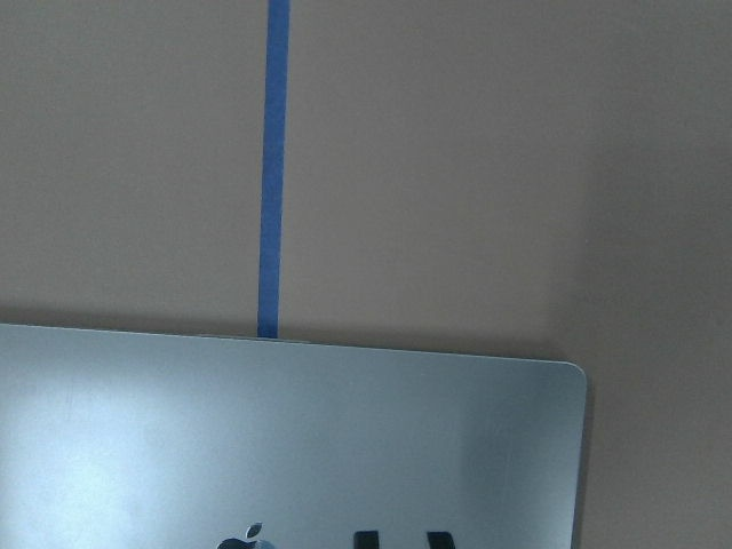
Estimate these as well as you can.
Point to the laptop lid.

(287, 435)

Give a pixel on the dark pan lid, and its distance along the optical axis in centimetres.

I can't find the dark pan lid in this picture.

